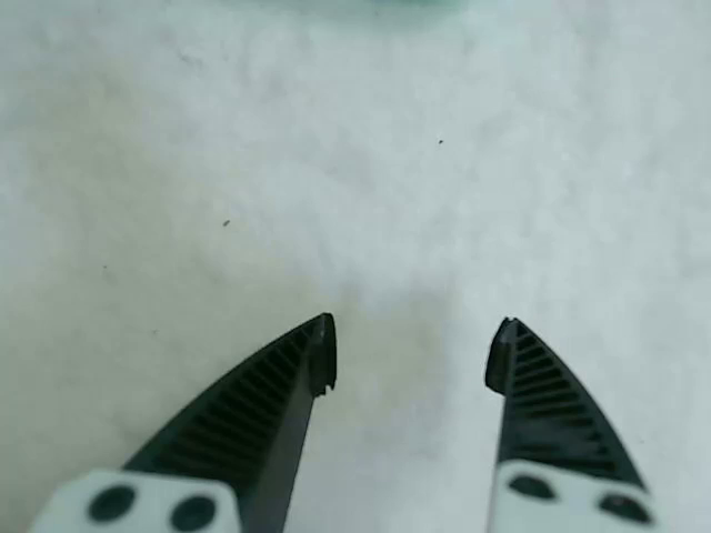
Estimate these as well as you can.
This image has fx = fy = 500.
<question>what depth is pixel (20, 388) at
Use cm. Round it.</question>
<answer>15 centimeters</answer>
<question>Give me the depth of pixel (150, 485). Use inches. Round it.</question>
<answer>3 inches</answer>
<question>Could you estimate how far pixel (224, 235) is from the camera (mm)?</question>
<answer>161 millimeters</answer>
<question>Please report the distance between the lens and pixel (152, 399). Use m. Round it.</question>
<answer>0.15 meters</answer>
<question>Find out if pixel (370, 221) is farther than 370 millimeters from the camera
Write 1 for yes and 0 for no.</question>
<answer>0</answer>
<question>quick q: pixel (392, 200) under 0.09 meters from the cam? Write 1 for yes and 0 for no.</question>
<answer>0</answer>
